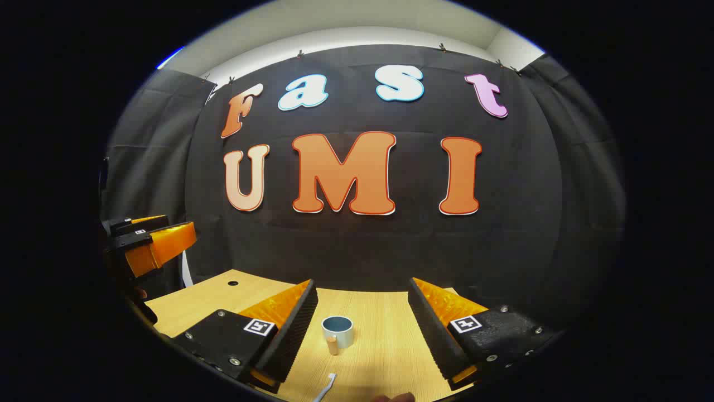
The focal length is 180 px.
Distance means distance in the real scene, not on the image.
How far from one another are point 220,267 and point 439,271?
100.7cm

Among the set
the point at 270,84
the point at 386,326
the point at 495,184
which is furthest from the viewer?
the point at 270,84

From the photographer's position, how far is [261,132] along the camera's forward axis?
0.606m

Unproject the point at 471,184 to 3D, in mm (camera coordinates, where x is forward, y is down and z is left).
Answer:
(517, -82, -383)

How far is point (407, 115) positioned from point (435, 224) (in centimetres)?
42.9

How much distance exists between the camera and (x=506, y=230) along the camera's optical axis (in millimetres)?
505

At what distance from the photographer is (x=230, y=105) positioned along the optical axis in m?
0.628

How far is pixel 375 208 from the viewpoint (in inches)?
22.47

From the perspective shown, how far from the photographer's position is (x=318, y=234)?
61.0 cm

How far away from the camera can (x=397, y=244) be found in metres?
0.578

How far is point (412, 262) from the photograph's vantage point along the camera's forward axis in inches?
22.89

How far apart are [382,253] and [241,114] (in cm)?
95.7

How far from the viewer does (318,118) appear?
22.47 inches

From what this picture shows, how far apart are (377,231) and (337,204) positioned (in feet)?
0.552

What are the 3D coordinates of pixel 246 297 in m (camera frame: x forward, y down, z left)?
(0.494, 0.393, 0.424)

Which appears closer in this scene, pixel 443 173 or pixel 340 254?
pixel 443 173

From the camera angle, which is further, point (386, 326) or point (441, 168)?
point (441, 168)

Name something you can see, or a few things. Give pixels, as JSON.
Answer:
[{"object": "cup", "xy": [338, 331]}, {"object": "toothbrush", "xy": [327, 387]}]
